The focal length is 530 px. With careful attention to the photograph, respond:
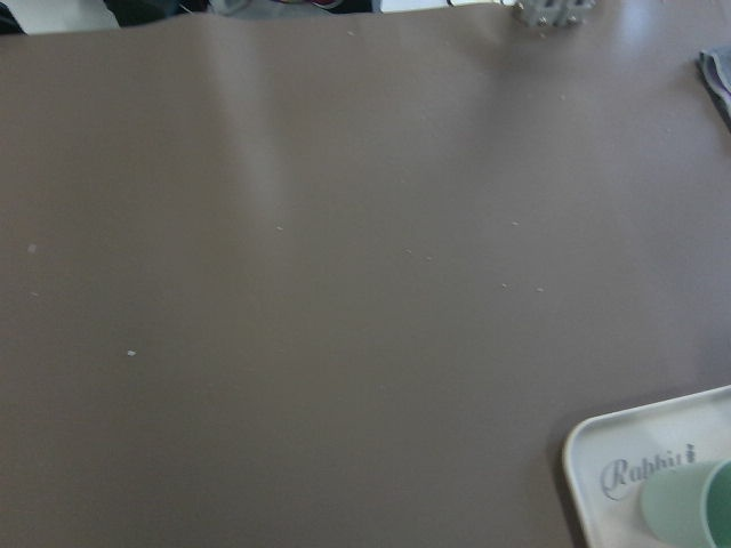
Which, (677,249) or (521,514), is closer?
(521,514)

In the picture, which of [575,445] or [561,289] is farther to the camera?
[561,289]

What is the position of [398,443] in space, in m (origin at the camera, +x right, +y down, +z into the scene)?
(0.024, 0.125, 0.400)

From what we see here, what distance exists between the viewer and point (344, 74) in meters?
0.495

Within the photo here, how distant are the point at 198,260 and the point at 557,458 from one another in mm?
322

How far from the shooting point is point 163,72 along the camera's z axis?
47.2 cm

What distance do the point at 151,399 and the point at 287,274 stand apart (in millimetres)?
137

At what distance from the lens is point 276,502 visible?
0.377 meters

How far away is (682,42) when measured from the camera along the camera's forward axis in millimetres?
561

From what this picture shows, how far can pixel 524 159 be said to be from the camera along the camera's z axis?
492mm

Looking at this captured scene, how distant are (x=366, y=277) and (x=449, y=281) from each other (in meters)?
0.070

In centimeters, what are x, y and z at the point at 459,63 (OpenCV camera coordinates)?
(9.1, -20.8, 51.6)

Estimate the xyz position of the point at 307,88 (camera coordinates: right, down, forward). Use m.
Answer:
(-0.053, -0.173, 0.486)

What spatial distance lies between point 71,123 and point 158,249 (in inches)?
5.41

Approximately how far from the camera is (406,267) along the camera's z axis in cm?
44.4

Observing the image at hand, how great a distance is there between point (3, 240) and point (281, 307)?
0.221 m

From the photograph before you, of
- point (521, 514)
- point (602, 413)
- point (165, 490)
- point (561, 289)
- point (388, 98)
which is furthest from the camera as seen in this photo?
point (388, 98)

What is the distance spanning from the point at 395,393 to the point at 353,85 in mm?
282

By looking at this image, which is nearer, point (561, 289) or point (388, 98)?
point (561, 289)

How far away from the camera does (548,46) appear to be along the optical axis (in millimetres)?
536

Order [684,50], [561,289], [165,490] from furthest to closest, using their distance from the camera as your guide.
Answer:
[684,50], [561,289], [165,490]

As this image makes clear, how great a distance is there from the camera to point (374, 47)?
20.03 inches

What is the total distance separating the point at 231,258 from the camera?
42.8 centimetres
